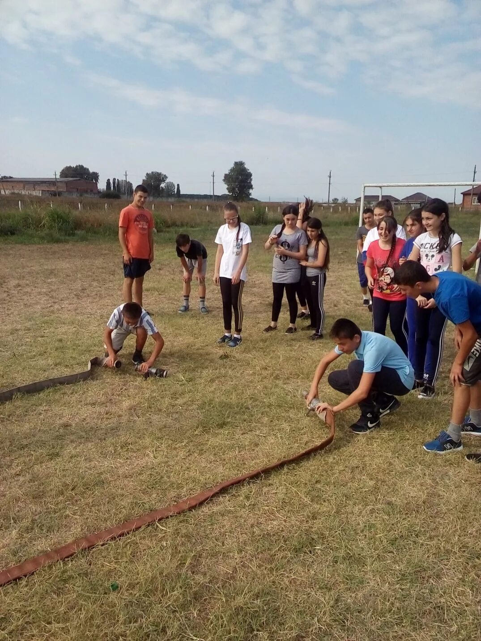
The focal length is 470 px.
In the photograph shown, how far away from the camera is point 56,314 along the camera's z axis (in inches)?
262

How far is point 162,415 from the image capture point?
361 centimetres

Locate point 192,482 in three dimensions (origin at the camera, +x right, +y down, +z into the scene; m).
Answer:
(-0.28, 0.94, 2.75)

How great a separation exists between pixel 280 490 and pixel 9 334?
4.26 meters

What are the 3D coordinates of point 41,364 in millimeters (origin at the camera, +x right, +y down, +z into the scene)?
(-1961, 430, 4664)

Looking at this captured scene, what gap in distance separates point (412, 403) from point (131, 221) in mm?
3949

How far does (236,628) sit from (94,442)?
1.73 m

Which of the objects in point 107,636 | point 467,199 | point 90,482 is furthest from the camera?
point 467,199

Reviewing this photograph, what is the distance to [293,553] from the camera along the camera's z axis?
221 cm

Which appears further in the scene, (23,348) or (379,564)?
(23,348)

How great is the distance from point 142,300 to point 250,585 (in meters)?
6.13

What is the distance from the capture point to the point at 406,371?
3.40m

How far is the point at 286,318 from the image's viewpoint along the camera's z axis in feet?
22.1

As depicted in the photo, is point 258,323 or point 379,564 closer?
point 379,564

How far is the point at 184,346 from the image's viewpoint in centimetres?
537

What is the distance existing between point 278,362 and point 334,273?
6.77 metres

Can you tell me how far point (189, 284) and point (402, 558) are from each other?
542 cm

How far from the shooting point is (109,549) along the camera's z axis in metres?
2.22

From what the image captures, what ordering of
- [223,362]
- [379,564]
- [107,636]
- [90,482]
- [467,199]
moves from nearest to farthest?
[107,636], [379,564], [90,482], [223,362], [467,199]

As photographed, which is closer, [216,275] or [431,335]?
[431,335]

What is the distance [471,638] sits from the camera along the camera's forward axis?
1.80 meters

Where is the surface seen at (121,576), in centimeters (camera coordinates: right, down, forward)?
(-52, 111, 205)

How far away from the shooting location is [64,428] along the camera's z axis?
3398 mm
